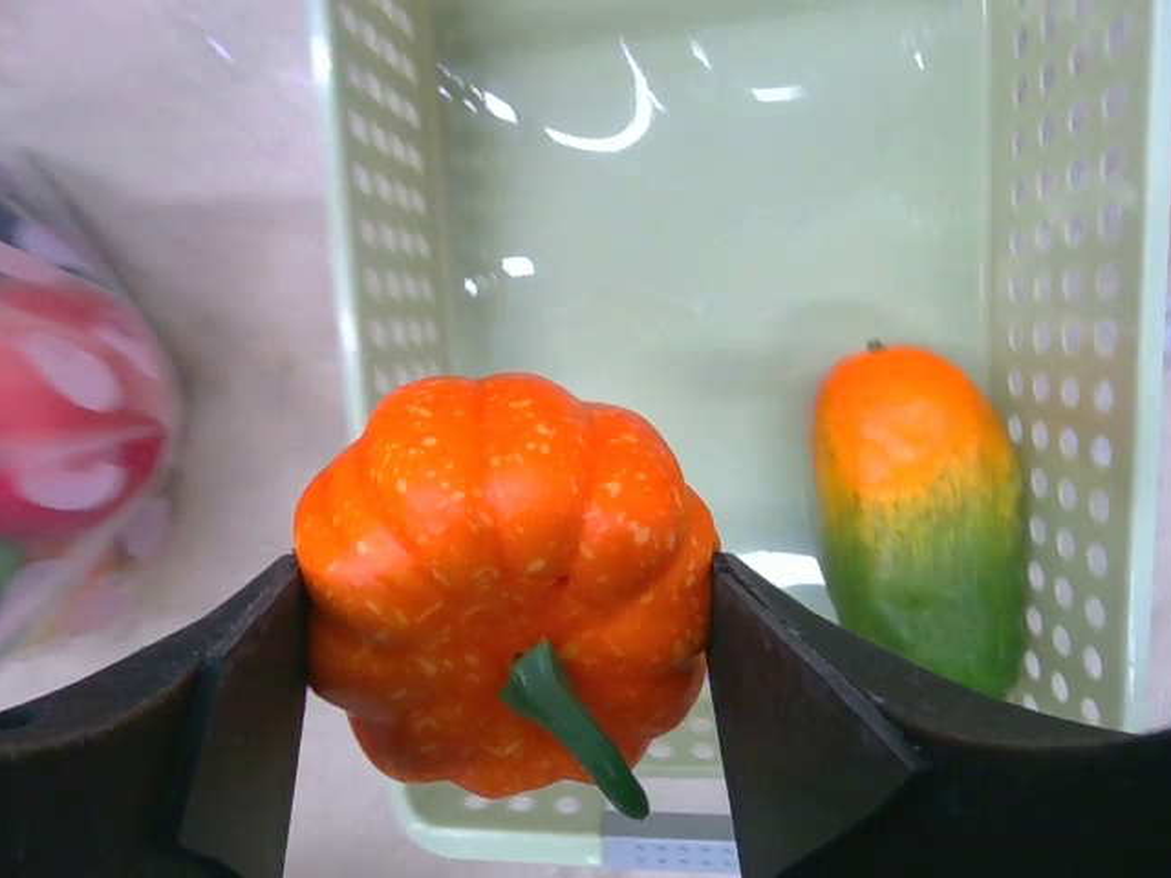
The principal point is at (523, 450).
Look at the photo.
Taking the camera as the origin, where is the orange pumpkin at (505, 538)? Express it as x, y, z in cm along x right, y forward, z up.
-0.3, 12.0, -1.3

